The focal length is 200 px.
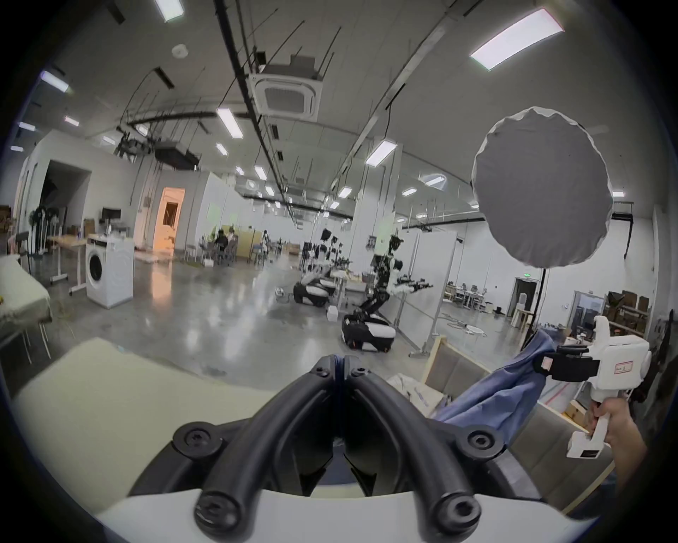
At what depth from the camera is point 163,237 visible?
16.328 ft

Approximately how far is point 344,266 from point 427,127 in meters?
4.394

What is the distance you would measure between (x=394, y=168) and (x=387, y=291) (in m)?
5.036

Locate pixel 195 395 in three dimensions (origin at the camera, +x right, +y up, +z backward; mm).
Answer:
(-613, -522, -604)

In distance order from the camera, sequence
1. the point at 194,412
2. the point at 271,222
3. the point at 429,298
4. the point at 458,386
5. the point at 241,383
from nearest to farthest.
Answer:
the point at 194,412 → the point at 458,386 → the point at 241,383 → the point at 429,298 → the point at 271,222

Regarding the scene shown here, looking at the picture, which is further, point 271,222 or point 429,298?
point 271,222

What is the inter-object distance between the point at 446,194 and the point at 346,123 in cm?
468.4

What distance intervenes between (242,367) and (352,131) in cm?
660.7

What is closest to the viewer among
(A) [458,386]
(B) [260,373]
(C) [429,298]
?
(A) [458,386]

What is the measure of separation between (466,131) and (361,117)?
286.4 centimetres

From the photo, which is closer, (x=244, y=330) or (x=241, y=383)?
(x=241, y=383)

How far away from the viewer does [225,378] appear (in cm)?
132.9

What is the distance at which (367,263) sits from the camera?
5972 millimetres

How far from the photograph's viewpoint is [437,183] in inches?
256.18

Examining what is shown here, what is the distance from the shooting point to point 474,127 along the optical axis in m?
3.320

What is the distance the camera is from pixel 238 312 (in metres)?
2.808

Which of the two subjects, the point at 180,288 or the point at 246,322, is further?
the point at 180,288

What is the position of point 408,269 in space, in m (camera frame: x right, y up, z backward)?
(1.231, 0.059, -3.454)

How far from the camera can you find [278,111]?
2.524 metres

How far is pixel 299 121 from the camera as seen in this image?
5.026 metres

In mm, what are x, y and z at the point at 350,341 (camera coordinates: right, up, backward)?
(149, -881, -2460)

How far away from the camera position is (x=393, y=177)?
5800 millimetres

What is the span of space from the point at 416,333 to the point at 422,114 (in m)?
5.006
